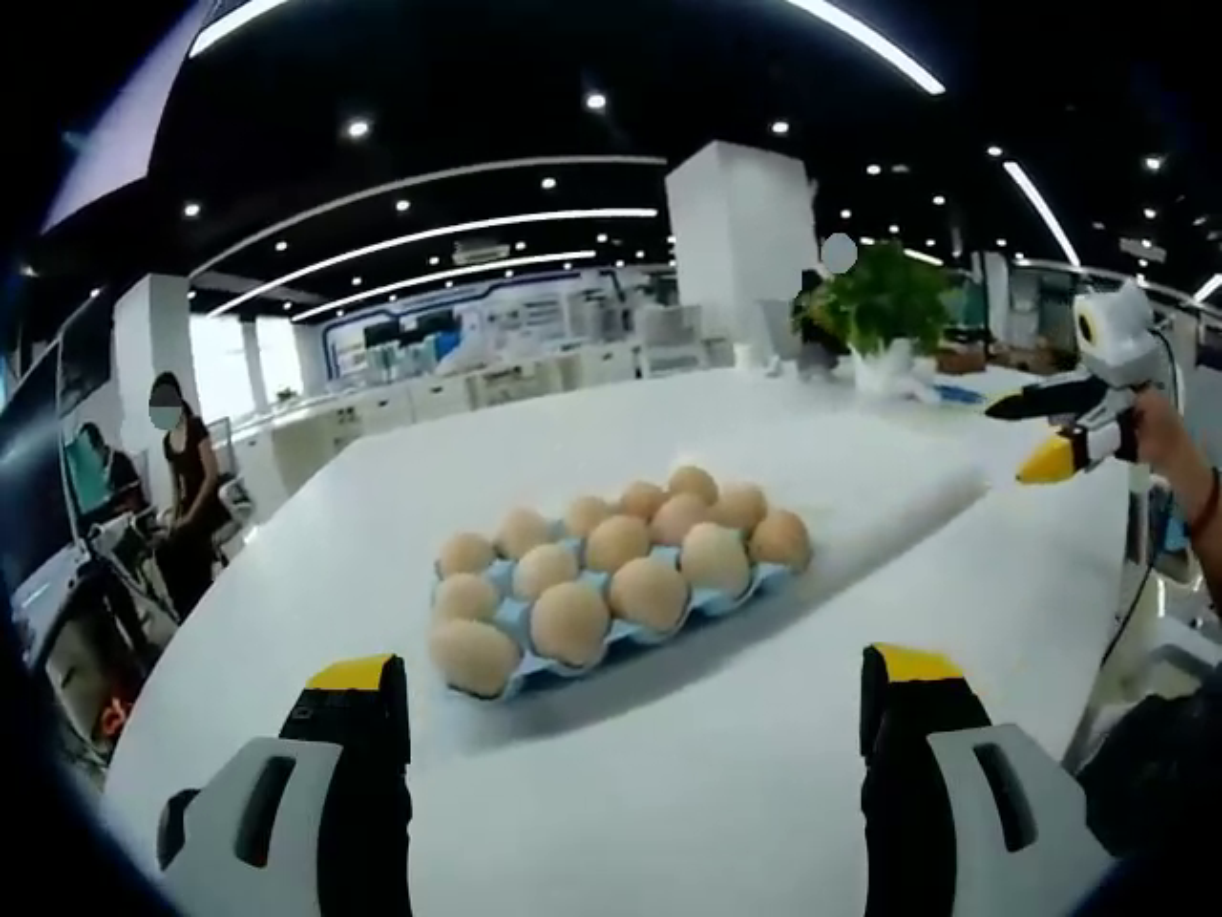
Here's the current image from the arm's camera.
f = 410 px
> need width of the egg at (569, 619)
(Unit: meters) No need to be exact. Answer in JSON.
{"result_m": 0.04}
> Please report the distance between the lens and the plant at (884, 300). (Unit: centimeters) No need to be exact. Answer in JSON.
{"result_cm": 62}
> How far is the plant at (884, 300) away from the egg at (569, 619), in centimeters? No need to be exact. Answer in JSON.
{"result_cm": 79}
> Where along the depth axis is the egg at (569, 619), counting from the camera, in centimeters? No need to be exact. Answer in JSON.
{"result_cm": 18}
